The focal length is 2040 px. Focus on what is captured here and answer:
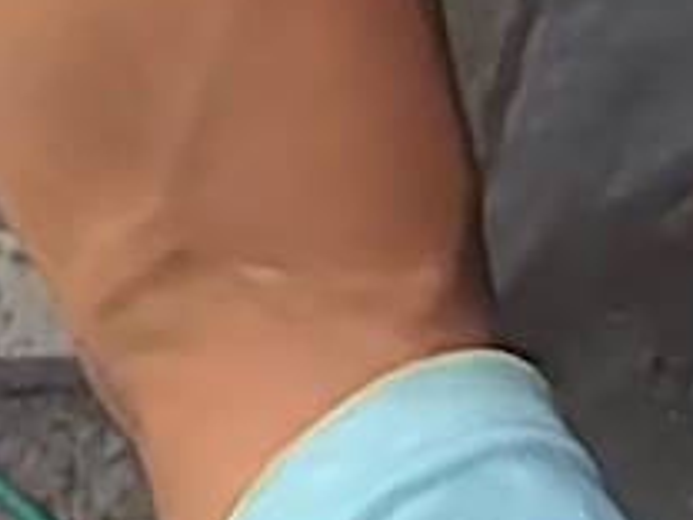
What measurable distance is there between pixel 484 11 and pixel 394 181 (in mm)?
647

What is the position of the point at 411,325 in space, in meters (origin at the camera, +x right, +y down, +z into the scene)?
(0.011, 0.011, 0.347)

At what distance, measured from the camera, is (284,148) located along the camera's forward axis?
33.7 centimetres

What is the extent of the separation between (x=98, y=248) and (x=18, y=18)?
0.043 metres

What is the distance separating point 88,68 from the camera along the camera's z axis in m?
0.335

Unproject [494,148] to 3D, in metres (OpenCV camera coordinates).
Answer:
(0.082, -0.062, 1.149)

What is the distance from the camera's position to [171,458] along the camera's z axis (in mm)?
357

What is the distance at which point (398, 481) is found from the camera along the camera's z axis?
31.7cm

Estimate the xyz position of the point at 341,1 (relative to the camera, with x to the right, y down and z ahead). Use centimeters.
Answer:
(-0.1, -4.1, 32.6)

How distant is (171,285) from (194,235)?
0.035 feet

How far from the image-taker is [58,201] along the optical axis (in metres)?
0.351

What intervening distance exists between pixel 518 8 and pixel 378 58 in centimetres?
67.3

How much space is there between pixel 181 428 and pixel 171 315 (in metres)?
0.020

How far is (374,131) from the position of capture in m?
0.336

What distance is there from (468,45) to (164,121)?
677mm

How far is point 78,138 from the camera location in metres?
0.343

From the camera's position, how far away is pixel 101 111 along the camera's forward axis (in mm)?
339

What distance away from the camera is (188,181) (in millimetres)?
343
